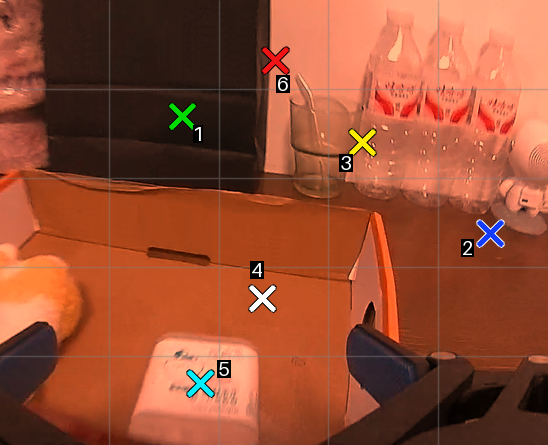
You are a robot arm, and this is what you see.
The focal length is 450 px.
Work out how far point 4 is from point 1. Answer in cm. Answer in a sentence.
The vector from point 4 to point 1 has a length of 21.7 centimeters.
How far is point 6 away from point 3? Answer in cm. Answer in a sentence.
Taking depth into account, point 6 and point 3 are 14.6 centimeters apart.
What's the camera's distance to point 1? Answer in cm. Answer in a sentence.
The distance from the camera to point 1 is 45.5 centimeters.
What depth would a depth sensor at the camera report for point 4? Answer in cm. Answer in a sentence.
Point 4 is at a depth of 35.8 centimeters.
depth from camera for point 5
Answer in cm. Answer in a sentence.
The camera's distance to point 5 comes out to 22.4 centimeters.
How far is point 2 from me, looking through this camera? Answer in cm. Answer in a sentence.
The depth of point 2 is 49.1 centimeters.
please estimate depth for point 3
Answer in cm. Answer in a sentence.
Seen from the camera, point 3 lies at a depth of 51.6 centimeters.
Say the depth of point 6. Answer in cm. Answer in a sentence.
The camera depth at point 6 is 52.8 centimeters.
